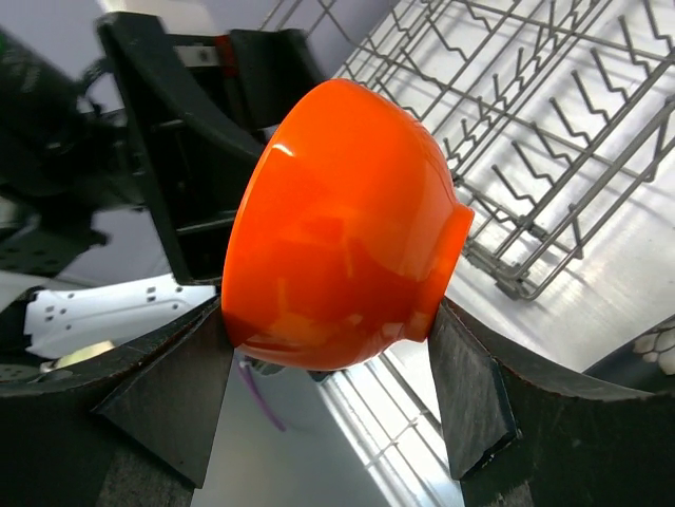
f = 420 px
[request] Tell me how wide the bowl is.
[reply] 68 mm
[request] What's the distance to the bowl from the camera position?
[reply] It's 115 mm away.
